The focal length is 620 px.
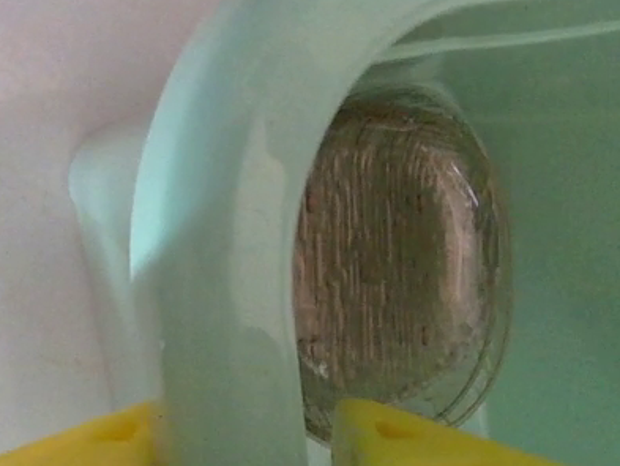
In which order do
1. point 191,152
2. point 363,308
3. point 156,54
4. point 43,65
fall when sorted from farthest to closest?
point 363,308, point 156,54, point 43,65, point 191,152

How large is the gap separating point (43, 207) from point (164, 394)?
18.5cm

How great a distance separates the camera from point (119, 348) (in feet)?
0.82

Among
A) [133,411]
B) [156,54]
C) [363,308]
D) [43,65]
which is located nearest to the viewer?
[133,411]

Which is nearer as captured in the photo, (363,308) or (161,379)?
(161,379)

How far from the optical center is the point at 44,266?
0.23 meters

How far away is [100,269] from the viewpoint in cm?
23.9

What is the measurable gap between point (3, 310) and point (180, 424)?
189 mm

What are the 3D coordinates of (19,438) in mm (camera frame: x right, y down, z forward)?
(-113, 80, 234)

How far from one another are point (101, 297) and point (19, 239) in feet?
0.13

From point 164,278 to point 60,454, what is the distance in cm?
2.8

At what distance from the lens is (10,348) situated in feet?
0.75

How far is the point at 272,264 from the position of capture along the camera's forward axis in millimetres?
64

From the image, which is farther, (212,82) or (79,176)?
(79,176)

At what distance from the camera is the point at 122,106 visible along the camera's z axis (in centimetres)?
23.8

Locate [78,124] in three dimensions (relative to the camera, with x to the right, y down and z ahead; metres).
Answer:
(-0.089, -0.042, 0.230)

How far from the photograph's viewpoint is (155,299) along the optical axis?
0.06m

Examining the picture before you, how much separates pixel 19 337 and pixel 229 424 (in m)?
0.20

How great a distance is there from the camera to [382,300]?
27.3cm

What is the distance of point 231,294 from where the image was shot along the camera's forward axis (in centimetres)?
6.2

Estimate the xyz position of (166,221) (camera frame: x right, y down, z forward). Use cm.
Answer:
(-1.5, -0.1, 6.2)

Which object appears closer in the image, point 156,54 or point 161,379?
point 161,379

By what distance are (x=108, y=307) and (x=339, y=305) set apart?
9.4 centimetres
